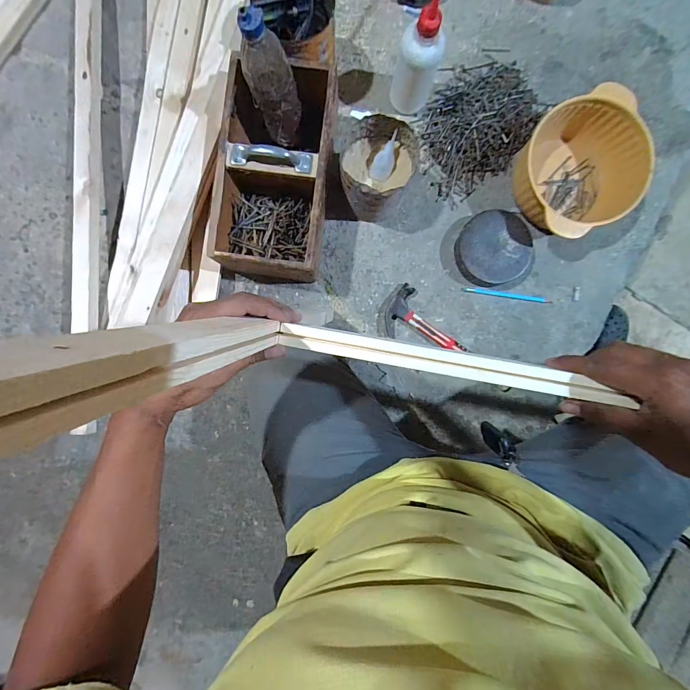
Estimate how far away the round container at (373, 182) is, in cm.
65.2
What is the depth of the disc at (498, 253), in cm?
69.3
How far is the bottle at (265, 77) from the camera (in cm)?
56.7
